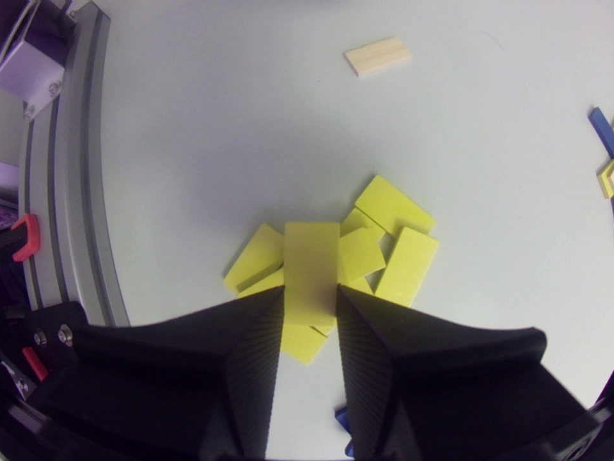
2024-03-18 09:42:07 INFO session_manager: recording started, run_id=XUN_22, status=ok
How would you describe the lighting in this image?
Bright and fairly even

the depth at pixel <352, 218>?
15.1 cm.

Give me the depth of pixel <422, 102>.
15.6 cm.

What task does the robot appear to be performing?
The robot appears to be picking up or placing yellow blocks at a pile on a pale surface.

What's the depth of the yellow brick near <311, 266> in this frame?
13.2 cm.

How far does pixel <420, 287> lie from the point of view of this shot?
15.1 cm.

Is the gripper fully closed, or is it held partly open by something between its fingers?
Partly open, around an object

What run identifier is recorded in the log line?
The run identifier recorded in the log line is XUN_22.

